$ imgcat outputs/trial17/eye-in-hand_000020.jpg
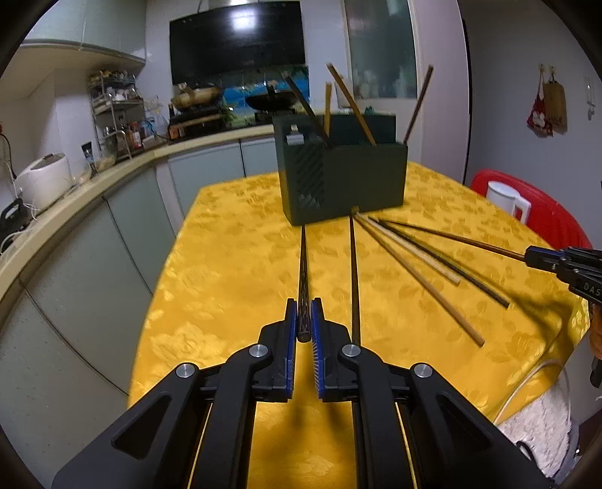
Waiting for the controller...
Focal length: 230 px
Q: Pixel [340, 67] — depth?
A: 123.3 cm
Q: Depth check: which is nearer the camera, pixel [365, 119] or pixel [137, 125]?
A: pixel [365, 119]
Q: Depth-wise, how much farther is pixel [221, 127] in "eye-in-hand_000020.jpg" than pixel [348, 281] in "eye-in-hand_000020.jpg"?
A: 81.6 cm
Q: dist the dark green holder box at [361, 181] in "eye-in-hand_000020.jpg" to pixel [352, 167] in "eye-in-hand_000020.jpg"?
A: 2.9 cm
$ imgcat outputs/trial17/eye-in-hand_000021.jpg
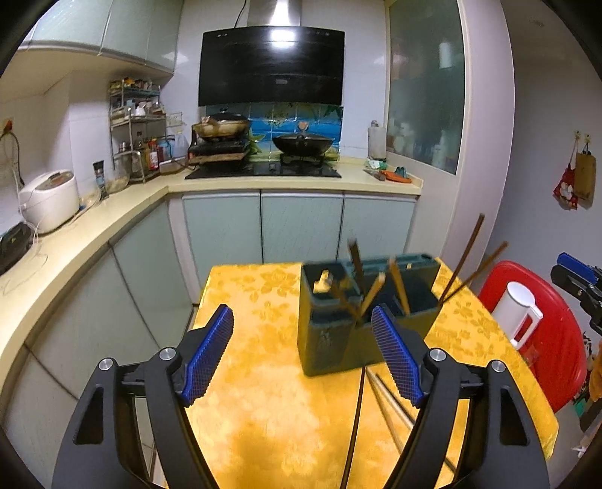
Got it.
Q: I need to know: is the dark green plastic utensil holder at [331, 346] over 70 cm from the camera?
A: no
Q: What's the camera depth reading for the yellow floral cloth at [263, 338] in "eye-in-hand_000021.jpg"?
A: 38.1 cm
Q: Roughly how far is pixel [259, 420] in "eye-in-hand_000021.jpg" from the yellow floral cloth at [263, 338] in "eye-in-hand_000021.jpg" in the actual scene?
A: 15.2 cm
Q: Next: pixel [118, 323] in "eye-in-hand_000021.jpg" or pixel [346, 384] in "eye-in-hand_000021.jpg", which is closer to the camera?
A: pixel [346, 384] in "eye-in-hand_000021.jpg"
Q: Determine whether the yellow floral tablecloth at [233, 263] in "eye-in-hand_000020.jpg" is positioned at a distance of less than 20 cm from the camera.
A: no
